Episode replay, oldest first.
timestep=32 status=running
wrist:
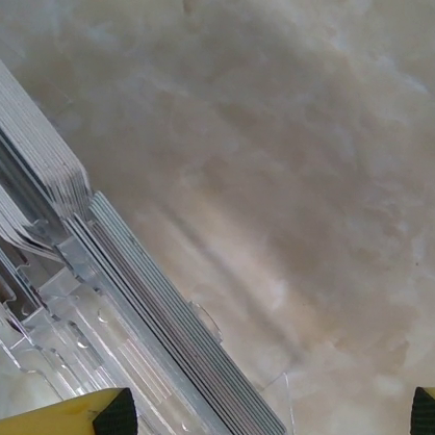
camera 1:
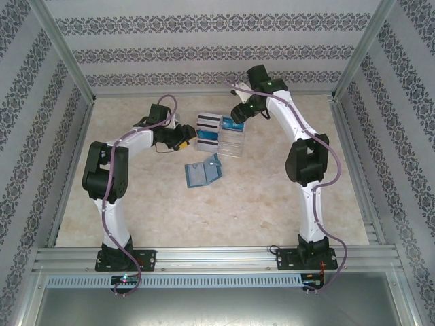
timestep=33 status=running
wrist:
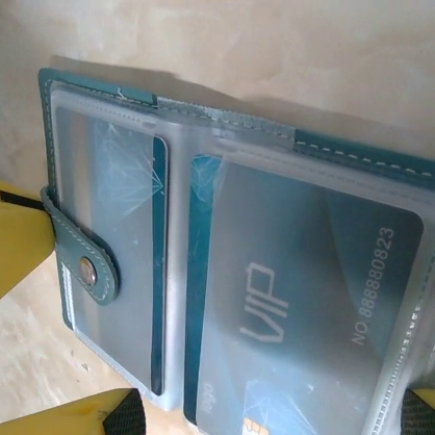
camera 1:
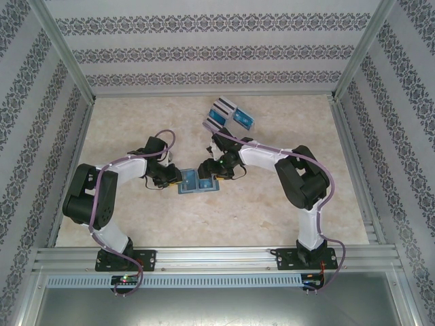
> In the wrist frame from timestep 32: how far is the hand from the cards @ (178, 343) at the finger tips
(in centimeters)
3.5 cm
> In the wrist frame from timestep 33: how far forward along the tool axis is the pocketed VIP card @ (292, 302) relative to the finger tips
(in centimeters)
1.1 cm
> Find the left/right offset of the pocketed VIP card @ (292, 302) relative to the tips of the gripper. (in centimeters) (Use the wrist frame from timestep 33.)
right 0.4 cm
